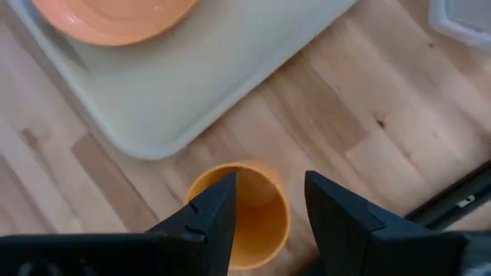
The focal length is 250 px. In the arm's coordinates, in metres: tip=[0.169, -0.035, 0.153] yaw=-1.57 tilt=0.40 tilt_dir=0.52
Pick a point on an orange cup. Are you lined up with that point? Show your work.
Orange cup: pixel (263, 209)
Where the gripper would land: (291, 152)
Error right in the image ≈ -0.030 m
Error up in the image ≈ -0.063 m
Image right, in the arm's axes = (cos(yaw), sin(yaw)) = (cos(-1.57), sin(-1.57)) = (0.001, -1.000)
Image up, in the arm's axes = (-sin(yaw), cos(yaw)) = (1.000, 0.001)
Move = error right × image right + error up × image up = -0.030 × (0.001, -1.000) + (-0.063) × (1.000, 0.001) = (-0.063, 0.030) m
New position = tip + move = (0.169, -0.035) + (-0.063, 0.030) = (0.106, -0.005) m
Distance to move = √((-0.063)² + 0.030²) = 0.070 m
Lined up (within 0.02 m)? 0.070 ≥ 0.02, so no
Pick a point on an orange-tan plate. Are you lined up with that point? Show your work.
Orange-tan plate: pixel (104, 22)
Where the gripper would land: (291, 152)
Error right in the image ≈ -0.221 m
Error up in the image ≈ 0.154 m
Image right, in the arm's axes = (cos(yaw), sin(yaw)) = (cos(-1.57), sin(-1.57)) = (0.001, -1.000)
Image up, in the arm's axes = (-sin(yaw), cos(yaw)) = (1.000, 0.001)
Move = error right × image right + error up × image up = -0.221 × (0.001, -1.000) + 0.154 × (1.000, 0.001) = (0.154, 0.221) m
New position = tip + move = (0.169, -0.035) + (0.154, 0.221) = (0.323, 0.186) m
Distance to move = √(0.154² + 0.221²) = 0.269 m
Lined up (within 0.02 m)? 0.269 ≥ 0.02, so no
